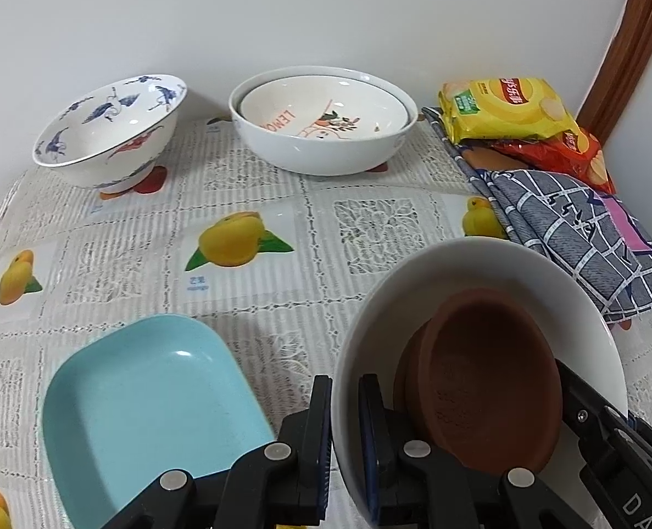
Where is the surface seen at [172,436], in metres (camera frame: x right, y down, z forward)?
(-0.097, 0.103, 0.173)

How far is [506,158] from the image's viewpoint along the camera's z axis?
1.308 feet

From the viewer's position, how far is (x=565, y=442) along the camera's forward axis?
101mm

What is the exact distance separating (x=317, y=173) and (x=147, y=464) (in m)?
0.277

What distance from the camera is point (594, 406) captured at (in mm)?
88

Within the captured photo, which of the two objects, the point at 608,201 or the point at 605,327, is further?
the point at 608,201

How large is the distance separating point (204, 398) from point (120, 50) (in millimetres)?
407

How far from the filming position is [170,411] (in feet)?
0.593

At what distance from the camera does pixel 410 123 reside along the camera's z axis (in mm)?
295

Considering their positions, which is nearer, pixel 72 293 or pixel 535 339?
pixel 535 339

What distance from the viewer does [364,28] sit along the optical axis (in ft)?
1.154

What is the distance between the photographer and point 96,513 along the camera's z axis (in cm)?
12.3

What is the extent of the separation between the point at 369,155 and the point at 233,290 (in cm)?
16.7

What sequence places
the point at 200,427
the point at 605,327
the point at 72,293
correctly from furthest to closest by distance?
the point at 72,293, the point at 200,427, the point at 605,327

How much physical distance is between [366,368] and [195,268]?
192mm

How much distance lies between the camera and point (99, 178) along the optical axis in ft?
0.840

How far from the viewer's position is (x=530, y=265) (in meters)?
0.118

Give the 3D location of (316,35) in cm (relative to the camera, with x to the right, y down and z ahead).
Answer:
(-1.6, -28.7, 35.1)

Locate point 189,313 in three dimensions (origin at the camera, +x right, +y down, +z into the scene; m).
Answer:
(-0.102, 0.035, 0.235)

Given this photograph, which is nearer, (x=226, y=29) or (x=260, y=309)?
(x=260, y=309)

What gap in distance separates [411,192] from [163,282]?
242 mm

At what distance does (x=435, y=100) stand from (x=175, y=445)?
20.60 inches

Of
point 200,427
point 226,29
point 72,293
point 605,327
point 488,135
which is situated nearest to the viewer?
point 605,327
